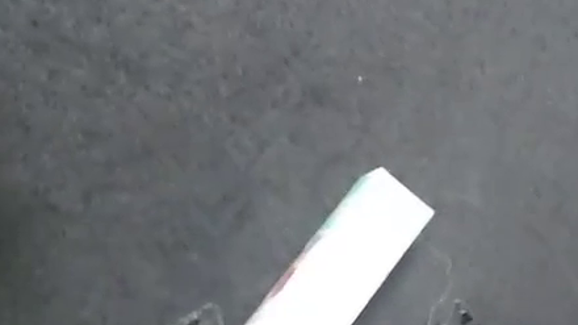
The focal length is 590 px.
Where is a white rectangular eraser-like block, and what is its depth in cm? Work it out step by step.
Position in the image: (305, 315)
Opposite edges: (285, 272), (352, 323)
Apparent size = √((352 - 285)² + (323 - 272)²) = 84 px
Physical size ≈ 2.1 cm
Depth = focal length · physical size / apparent size = 590 · 2.1 / 84 = 14.8 cm
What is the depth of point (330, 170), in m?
0.159
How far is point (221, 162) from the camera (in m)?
0.156
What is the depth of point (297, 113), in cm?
15.8
